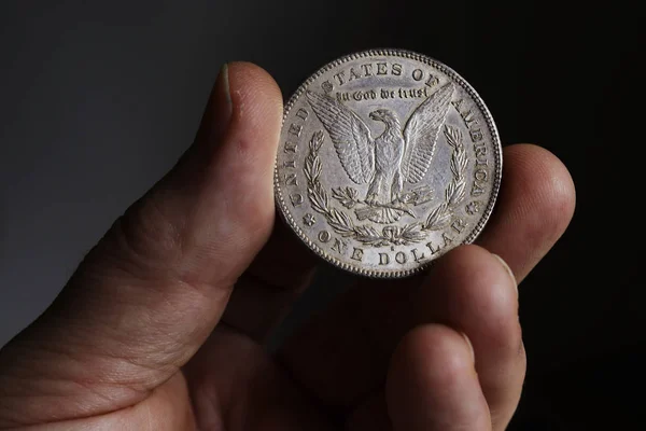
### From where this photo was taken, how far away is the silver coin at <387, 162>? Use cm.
16

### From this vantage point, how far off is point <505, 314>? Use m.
0.14

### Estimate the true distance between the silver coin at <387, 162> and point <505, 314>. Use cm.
3

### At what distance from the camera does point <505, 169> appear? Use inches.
6

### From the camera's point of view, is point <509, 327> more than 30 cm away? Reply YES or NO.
NO

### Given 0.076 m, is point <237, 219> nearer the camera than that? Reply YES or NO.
NO

